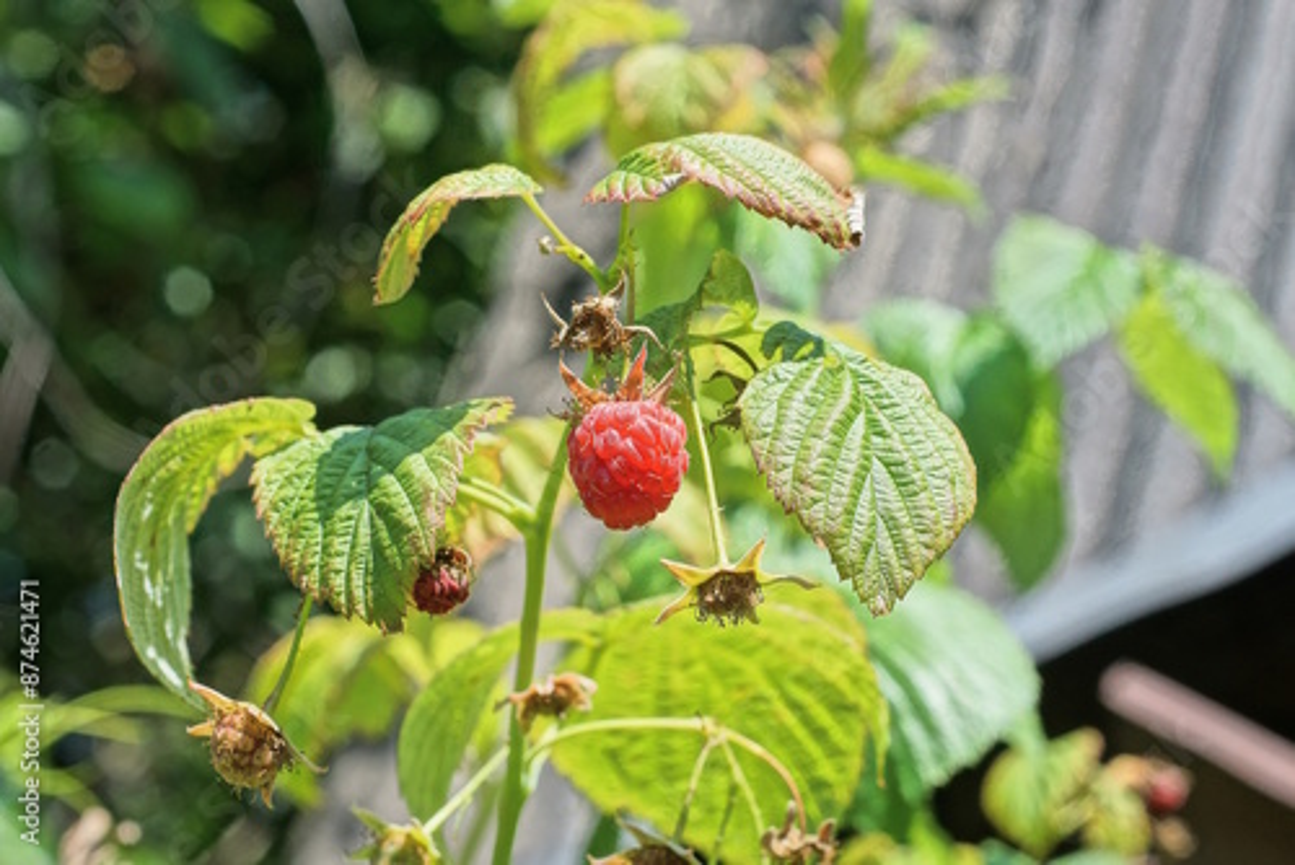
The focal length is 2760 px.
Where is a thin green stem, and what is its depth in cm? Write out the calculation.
Location: (708, 477)
Edge pixels: (690, 369), (723, 565)
Apparent size = √((723 − 690)² + (565 − 369)²) = 199 px
True size ≈ 2.6 cm
Distance from the camera = focal length × true size ÷ apparent size = 2760 × 2.6 ÷ 199 = 36.1 cm
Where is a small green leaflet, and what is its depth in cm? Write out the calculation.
Location: (177, 516)
Edge pixels: (135, 651), (234, 402)
Apparent size = √((234 − 135)² + (651 − 402)²) = 268 px
True size ≈ 3.9 cm
Distance from the camera = focal length × true size ÷ apparent size = 2760 × 3.9 ÷ 268 = 40.2 cm
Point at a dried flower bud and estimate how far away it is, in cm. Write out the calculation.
Location: (244, 744)
Edge pixels: (190, 682), (275, 775)
Apparent size = √((275 − 190)² + (775 − 682)²) = 126 px
True size ≈ 1.7 cm
Distance from the camera = focal length × true size ÷ apparent size = 2760 × 1.7 ÷ 126 = 37.2 cm
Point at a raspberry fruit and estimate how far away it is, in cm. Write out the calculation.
Location: (625, 449)
Edge pixels: (630, 527), (641, 350)
Apparent size = √((641 − 630)² + (527 − 350)²) = 177 px
True size ≈ 2.3 cm
Distance from the camera = focal length × true size ÷ apparent size = 2760 × 2.3 ÷ 177 = 35.9 cm
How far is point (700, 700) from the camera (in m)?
0.441
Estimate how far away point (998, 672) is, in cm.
53.8
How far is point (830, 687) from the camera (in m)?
0.435
